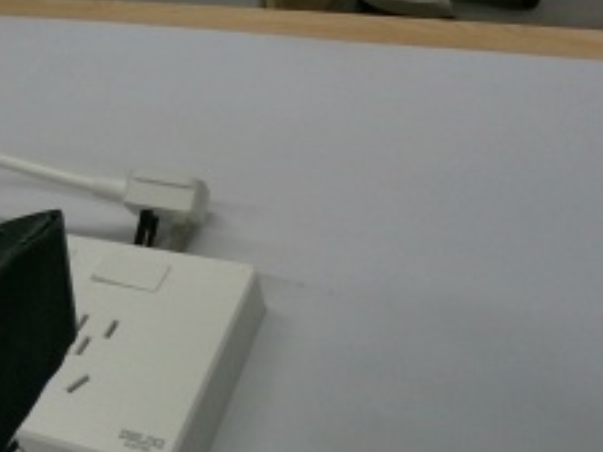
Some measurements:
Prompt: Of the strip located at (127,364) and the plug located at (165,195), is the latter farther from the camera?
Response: yes

